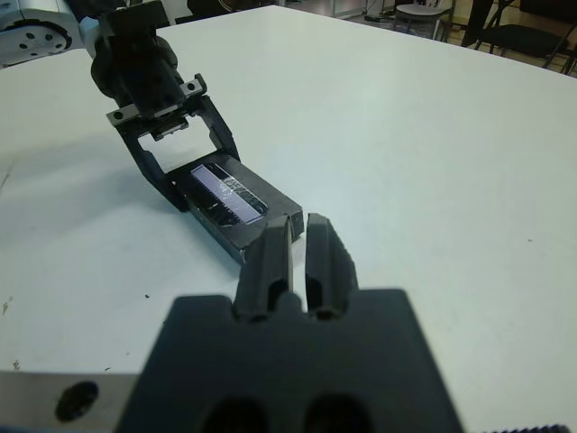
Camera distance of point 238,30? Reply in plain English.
About 0.618 metres from the camera.
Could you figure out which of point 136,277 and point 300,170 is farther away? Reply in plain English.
The farther one is point 300,170.
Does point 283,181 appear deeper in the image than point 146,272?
Yep
